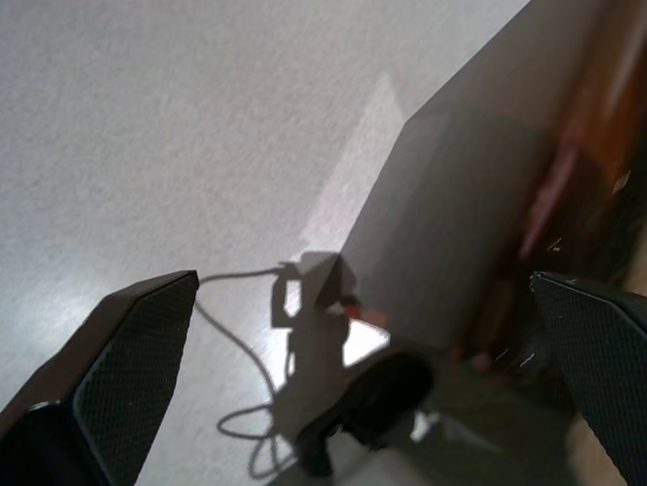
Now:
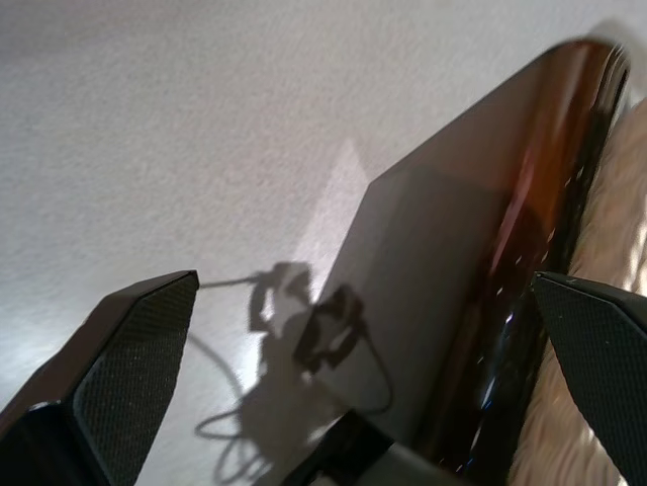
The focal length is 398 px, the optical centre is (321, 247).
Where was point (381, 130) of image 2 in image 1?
[421, 65]
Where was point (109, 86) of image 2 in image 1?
[131, 14]
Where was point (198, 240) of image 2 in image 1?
[219, 177]
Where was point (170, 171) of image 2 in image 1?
[191, 104]
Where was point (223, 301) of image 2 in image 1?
[243, 242]
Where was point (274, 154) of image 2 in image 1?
[302, 89]
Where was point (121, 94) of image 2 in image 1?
[144, 23]
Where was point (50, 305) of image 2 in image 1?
[65, 238]
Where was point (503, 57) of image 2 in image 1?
out of view
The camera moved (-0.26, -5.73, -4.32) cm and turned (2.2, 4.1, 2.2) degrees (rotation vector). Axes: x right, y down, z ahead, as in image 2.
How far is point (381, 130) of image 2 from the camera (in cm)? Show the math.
Same point in image 1: (421, 65)
Lens distortion: small
Without the rotation = (421, 65) rotated by (-2.2, -4.1, -2.2) degrees = (383, 83)
Shift in y = 83 − 130 = -47 px
Pixels from centre = 83 − 247 = -164 px
Depth = (focal length × move down − pixels from centre × move ahead) ÷ shift = (398 × (-5.73) − (-164) × (-4.32)) ÷ (-47) = (-2280.54 − 708.48) ÷ (-47) = -2989.02 ÷ (-47) = 63.6 cm
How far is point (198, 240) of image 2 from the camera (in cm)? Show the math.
Same point in image 1: (219, 177)
Lens distortion: small
Without the rotation = (219, 177) rotated by (-2.2, -4.1, -2.2) degrees = (186, 196)
Shift in y = 196 − 240 = -44 px
Pixels from centre = 196 − 247 = -51 px
Depth = (focal length × move down − pixels from centre × move ahead) ÷ shift = (398 × (-5.73) − (-51) × (-4.32)) ÷ (-44) = (-2280.54 − 220.32) ÷ (-44) = -2500.86 ÷ (-44) = 56.8 cm
